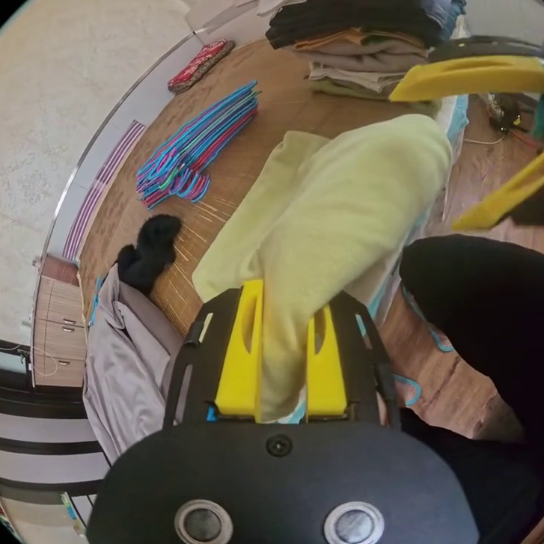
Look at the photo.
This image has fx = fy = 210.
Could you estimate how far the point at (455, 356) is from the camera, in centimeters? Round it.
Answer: approximately 55cm
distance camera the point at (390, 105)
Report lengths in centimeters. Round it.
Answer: approximately 31cm
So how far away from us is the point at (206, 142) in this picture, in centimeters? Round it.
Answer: approximately 48cm
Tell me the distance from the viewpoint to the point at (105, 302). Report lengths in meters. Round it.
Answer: approximately 0.42m
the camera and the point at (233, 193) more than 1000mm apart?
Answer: no
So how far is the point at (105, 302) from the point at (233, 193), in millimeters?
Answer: approximately 401mm
